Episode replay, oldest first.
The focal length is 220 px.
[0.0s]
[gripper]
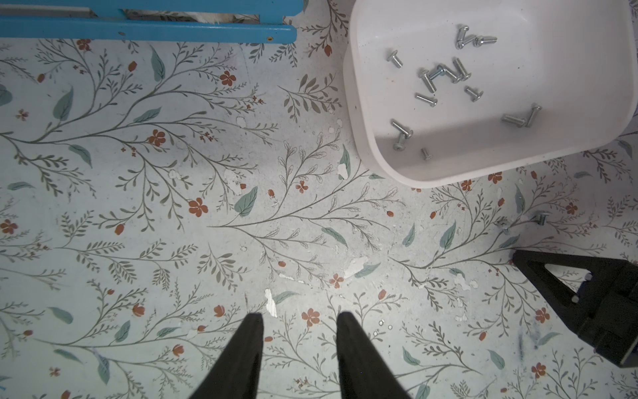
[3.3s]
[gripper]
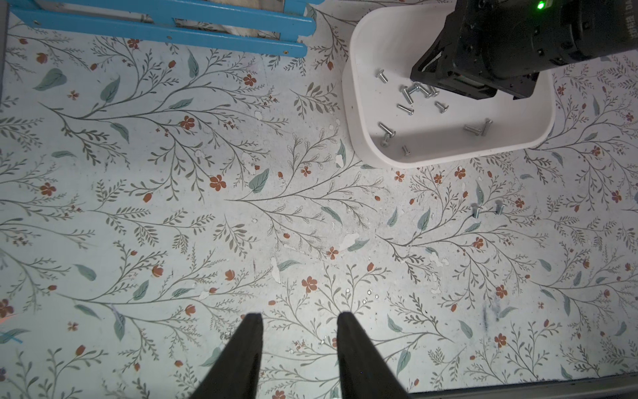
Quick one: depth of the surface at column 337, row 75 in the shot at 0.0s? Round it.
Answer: It's 0.24 meters away.
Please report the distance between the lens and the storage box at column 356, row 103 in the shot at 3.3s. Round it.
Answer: Looks like 0.24 meters.
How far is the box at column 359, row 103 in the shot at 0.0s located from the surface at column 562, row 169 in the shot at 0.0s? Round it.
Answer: Estimated: 0.27 meters.
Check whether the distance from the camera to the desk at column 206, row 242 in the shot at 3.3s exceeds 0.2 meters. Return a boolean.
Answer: true
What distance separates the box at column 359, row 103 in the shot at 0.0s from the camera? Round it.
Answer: Close to 0.18 meters.
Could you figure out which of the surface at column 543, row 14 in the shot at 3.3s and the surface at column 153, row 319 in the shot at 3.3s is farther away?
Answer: The surface at column 153, row 319 in the shot at 3.3s, by depth.
